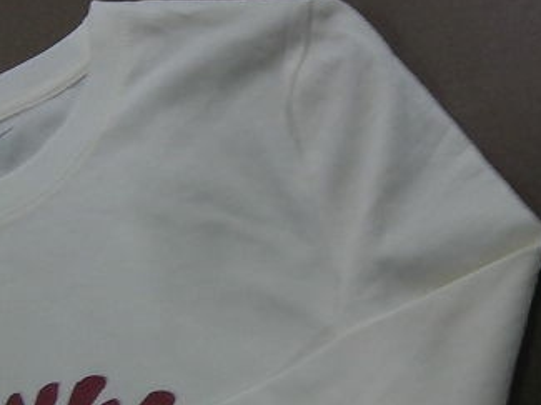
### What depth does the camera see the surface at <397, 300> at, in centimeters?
34.2 cm

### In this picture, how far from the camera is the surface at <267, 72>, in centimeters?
39.3 cm

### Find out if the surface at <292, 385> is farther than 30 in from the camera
no

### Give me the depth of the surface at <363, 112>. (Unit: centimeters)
36.8 cm

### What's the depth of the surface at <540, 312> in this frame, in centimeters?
31.7 cm

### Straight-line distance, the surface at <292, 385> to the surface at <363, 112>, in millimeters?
133 mm

